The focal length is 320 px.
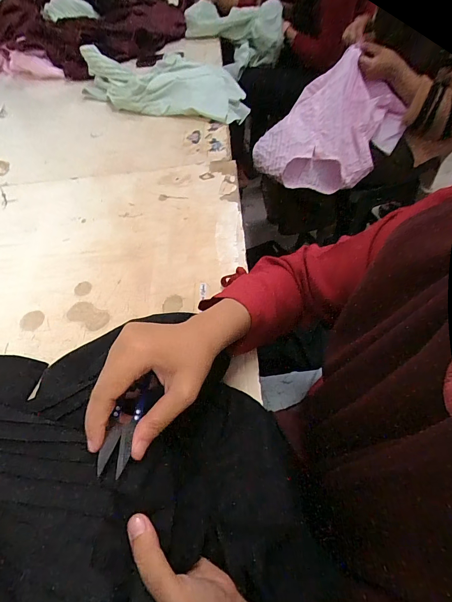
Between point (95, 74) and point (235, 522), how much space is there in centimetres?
122.0

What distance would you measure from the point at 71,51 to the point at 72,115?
1.262 ft

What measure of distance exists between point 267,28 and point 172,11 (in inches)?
16.26

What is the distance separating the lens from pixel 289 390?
0.577 meters

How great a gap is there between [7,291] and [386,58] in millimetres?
980

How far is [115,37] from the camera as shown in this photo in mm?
1098

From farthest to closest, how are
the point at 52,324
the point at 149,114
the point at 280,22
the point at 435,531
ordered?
the point at 280,22 → the point at 149,114 → the point at 52,324 → the point at 435,531

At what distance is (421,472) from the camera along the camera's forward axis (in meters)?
0.351

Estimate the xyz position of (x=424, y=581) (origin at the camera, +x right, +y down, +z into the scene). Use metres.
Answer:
(0.172, 0.243, 0.281)

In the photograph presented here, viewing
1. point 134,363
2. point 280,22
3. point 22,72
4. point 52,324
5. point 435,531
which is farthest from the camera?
point 22,72

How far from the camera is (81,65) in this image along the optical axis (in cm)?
112.7

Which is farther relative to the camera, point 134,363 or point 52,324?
point 52,324

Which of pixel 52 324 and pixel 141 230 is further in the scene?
pixel 141 230

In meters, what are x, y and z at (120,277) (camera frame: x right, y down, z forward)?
(-0.174, -0.038, 0.535)

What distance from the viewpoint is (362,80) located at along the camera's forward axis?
31.71 inches

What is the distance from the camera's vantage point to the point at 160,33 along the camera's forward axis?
1.151m

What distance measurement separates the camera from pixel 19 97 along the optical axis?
1111mm

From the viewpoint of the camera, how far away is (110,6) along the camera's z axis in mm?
1419

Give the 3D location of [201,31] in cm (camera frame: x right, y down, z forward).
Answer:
(-9.0, -99.8, 119.8)

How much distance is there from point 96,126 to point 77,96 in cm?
22.5

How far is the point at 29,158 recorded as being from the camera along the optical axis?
2.600 ft

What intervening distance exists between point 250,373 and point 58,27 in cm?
136.9

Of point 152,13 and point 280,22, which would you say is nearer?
point 280,22
